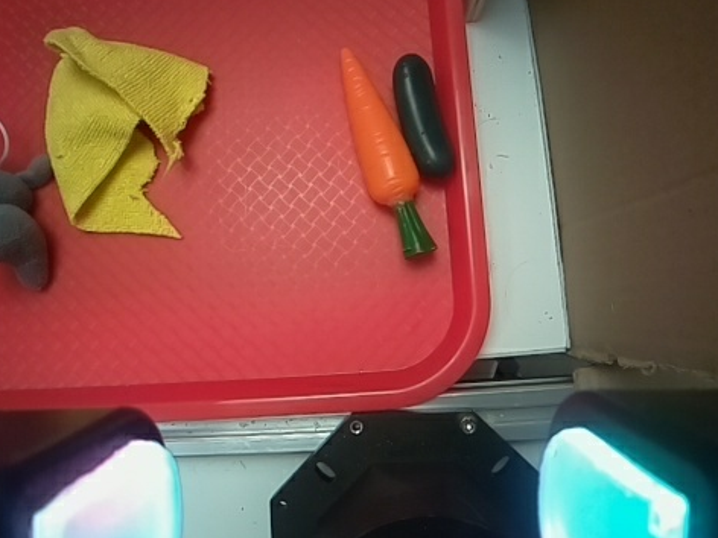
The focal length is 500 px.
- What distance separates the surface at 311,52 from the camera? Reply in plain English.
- Looks like 294 millimetres.
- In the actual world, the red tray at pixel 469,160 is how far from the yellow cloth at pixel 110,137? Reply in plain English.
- Roughly 199 millimetres.
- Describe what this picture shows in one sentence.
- A red tray seen from above holds a yellow cloth, a toy-like carrot, a dark green cucumber-like object and part of a grey soft item, with black gripper parts along the bottom of the view and brown cardboard at the right.
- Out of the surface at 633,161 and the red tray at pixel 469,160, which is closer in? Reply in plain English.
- It looks like the surface at 633,161 is nearer.
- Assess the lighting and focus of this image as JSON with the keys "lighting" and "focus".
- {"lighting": "The tray is adequately lit, but the gripper tips at the bottom left and bottom right are overexposed with a bright white and cyan glow.", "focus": "The objects on the tray are reasonably sharp, while the gripper tips close to the camera are blurry."}
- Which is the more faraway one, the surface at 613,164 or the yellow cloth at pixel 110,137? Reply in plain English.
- The yellow cloth at pixel 110,137 lies farther out.
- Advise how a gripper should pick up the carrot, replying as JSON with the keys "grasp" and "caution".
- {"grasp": "Close the fingers across the thick part of the orange body, perpendicular to its length.", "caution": "Leave room for the finger on the side where the dark green cucumber-like object lies close by."}
